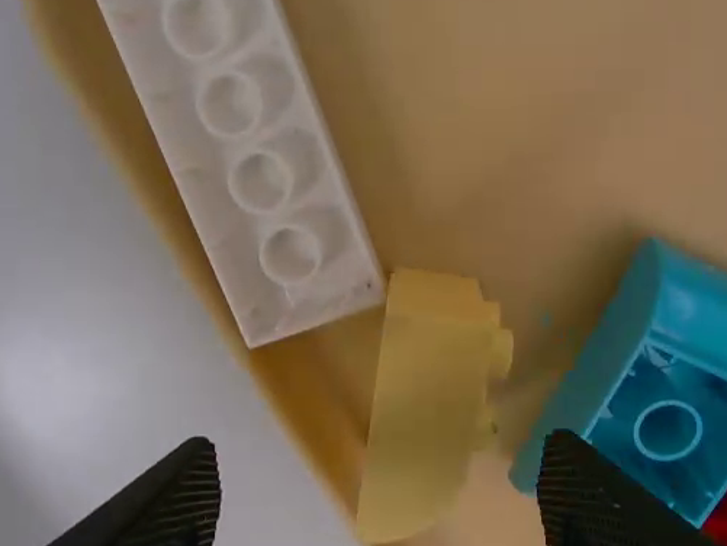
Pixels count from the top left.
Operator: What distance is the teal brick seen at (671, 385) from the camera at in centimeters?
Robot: About 11.1 cm from the camera.
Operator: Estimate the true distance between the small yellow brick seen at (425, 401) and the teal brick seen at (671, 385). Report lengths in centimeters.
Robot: The distance is about 4.9 cm.
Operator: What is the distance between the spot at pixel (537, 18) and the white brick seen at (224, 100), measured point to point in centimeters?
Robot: approx 6.7 cm
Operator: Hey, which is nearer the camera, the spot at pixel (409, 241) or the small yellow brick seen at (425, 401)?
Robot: The small yellow brick seen at (425, 401), I think.
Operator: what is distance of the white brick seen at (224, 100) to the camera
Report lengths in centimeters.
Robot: Maybe 11.5 cm.
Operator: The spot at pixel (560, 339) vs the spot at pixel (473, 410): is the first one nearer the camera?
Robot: No.
